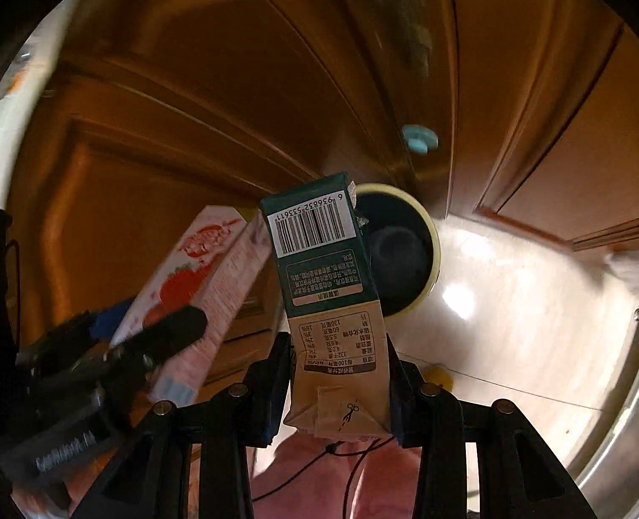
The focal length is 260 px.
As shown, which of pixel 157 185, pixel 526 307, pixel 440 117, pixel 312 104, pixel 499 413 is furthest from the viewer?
pixel 526 307

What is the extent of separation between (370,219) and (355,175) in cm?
11.8

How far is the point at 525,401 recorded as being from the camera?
1.461 ft

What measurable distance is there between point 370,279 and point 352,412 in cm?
4.8

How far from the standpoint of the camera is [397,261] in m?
0.589

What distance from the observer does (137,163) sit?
0.281m

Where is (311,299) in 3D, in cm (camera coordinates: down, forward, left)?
(1.5, 9.7, 0.3)

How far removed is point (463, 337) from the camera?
1.764ft

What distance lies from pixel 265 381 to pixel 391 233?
55.8 centimetres

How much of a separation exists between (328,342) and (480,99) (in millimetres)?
213

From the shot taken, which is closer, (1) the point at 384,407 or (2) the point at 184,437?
(2) the point at 184,437

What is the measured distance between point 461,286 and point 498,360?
0.704 ft

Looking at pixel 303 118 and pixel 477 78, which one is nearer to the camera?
pixel 477 78

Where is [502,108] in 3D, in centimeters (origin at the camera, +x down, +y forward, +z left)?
(-12.8, 15.0, -14.6)

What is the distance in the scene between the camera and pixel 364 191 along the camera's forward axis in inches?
18.26

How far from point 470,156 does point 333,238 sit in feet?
0.863

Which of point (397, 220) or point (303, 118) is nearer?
point (303, 118)

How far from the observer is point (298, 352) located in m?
0.095

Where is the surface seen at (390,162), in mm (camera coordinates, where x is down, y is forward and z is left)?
(-144, 360, -103)

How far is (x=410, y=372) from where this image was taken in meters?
0.082

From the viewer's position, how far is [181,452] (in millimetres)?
50

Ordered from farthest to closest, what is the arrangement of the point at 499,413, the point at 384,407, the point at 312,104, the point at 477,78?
the point at 312,104, the point at 477,78, the point at 384,407, the point at 499,413

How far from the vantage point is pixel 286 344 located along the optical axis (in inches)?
3.88
